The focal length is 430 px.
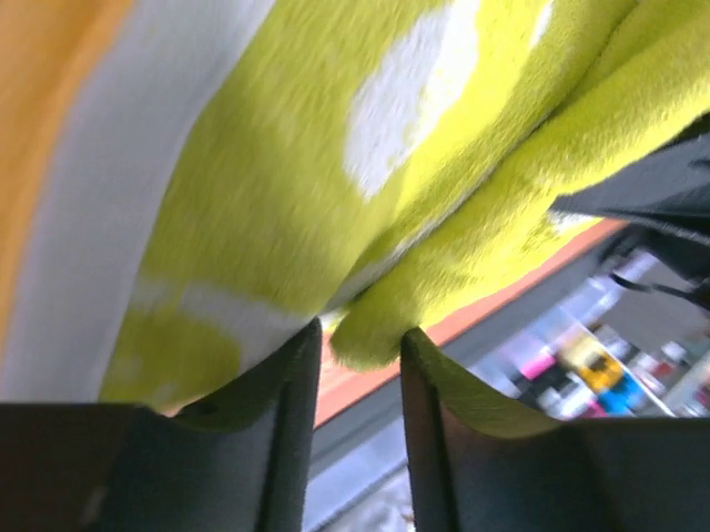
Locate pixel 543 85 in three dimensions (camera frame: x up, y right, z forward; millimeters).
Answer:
(45, 44, 104)

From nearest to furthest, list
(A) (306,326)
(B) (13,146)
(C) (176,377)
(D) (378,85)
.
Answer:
(B) (13,146) → (D) (378,85) → (C) (176,377) → (A) (306,326)

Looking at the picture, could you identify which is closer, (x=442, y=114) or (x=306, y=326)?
(x=442, y=114)

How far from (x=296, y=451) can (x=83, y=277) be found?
0.188 feet

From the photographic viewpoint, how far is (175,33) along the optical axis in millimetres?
60

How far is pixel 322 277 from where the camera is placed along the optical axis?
0.358ft

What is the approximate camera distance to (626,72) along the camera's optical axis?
0.10 m

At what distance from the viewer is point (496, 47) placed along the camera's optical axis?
90 millimetres

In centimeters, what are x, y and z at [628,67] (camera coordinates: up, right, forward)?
(4.7, 6.2, 10.0)

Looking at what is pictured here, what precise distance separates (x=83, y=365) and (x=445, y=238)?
94 mm

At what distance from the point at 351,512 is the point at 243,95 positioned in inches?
40.62

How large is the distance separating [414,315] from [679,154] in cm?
7.9

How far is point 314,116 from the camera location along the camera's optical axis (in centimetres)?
8.0

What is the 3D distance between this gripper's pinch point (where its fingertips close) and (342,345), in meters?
0.01

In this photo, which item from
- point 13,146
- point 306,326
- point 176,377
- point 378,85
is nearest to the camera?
point 13,146

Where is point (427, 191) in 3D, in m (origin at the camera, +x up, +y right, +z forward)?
(0.020, 0.017, 0.113)

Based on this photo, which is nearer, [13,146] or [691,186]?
[13,146]

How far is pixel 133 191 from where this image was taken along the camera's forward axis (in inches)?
2.90

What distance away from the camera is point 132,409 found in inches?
1.38

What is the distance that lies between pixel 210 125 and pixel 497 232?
7.8 centimetres

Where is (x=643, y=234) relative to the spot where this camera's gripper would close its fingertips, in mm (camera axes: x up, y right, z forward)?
(57, 296, 300)

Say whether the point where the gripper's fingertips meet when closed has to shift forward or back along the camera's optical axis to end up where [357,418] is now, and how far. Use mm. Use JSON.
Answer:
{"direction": "forward", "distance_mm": 158}

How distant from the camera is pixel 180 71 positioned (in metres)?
0.06

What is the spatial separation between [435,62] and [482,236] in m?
0.05

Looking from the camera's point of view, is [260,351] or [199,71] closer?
[199,71]

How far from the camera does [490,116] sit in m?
0.10

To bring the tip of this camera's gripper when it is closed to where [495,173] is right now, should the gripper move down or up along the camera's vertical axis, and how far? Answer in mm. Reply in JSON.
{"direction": "up", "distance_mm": 46}
